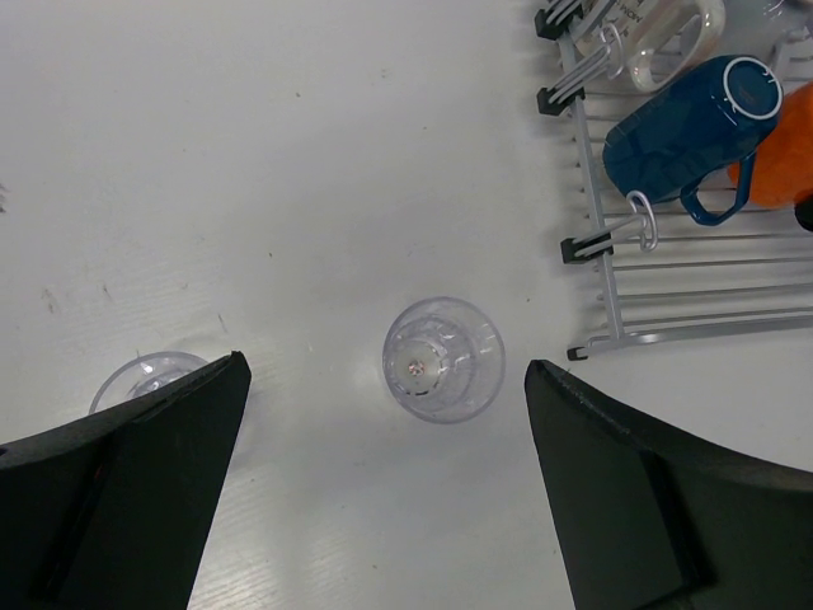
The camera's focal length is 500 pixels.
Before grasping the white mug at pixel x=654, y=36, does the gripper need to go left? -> nope
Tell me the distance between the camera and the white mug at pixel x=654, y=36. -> 16.0 in
